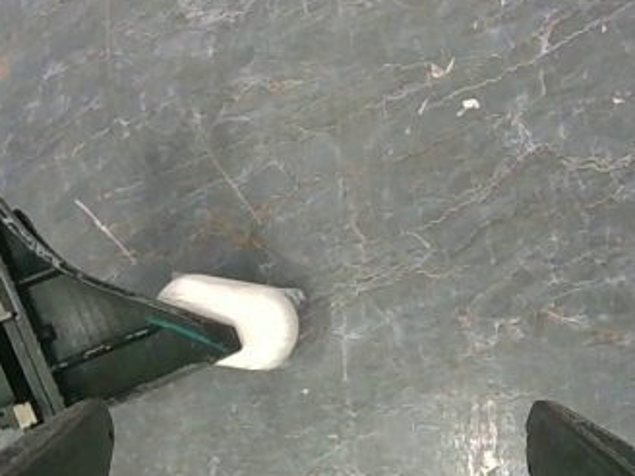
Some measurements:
The range from the camera to the point at x=0, y=384 is 0.296 m.
The point at x=595, y=120 sits 0.321 m from the camera.
The point at x=444, y=318 is at a depth of 0.337 m.
Between the point at x=424, y=362 and the point at x=6, y=66, the nearer to the camera turns out to be the point at x=424, y=362.
The direct distance between the point at x=0, y=384 and the point at x=444, y=318 works out to 0.188 m.
The point at x=595, y=120 lies at a distance from the point at x=6, y=66 of about 0.402 m.
A straight line from the point at x=403, y=221 to the point at x=289, y=244 would be 0.063 m long.
